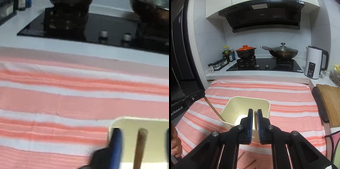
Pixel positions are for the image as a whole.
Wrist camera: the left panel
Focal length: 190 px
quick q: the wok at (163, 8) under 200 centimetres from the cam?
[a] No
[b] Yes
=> [b] Yes
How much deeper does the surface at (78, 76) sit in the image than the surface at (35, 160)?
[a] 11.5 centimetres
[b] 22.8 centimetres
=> [b] 22.8 centimetres
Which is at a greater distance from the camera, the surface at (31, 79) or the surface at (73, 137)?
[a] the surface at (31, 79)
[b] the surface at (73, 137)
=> [a] the surface at (31, 79)
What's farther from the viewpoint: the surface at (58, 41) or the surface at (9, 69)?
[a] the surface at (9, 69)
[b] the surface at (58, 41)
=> [b] the surface at (58, 41)
